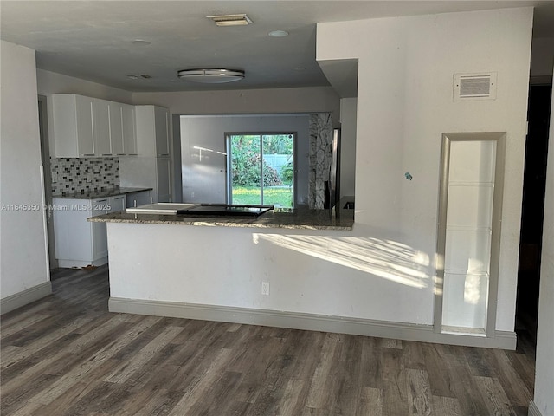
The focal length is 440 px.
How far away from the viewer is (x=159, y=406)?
2465 mm

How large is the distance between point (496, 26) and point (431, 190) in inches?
46.1

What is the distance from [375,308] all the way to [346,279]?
0.31m

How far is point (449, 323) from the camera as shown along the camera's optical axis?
10.8 ft

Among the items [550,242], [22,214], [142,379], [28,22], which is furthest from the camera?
[22,214]

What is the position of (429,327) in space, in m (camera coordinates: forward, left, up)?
(3.29, -1.14, -0.89)

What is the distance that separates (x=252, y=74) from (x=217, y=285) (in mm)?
2789

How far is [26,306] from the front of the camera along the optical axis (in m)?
4.06

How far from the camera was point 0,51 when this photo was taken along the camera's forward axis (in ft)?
12.3

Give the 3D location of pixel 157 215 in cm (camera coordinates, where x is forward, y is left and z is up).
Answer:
(380, 104, -6)

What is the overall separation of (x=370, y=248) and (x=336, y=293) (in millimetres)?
446

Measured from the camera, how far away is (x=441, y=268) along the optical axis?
321 cm

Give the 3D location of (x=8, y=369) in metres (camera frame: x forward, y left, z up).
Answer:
(2.88, 1.76, -1.06)

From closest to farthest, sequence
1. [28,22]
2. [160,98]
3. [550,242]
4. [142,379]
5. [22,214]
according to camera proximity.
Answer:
[550,242] < [142,379] < [28,22] < [22,214] < [160,98]

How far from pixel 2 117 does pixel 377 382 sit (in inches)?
145

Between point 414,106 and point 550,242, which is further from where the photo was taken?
point 414,106

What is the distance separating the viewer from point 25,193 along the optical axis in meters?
4.08

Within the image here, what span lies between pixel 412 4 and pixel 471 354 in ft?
7.92

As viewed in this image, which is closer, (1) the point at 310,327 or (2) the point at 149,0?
(2) the point at 149,0

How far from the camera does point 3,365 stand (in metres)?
2.94

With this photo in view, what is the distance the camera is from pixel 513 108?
117 inches

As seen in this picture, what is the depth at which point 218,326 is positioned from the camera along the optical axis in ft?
11.8

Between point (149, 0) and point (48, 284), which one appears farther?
point (48, 284)
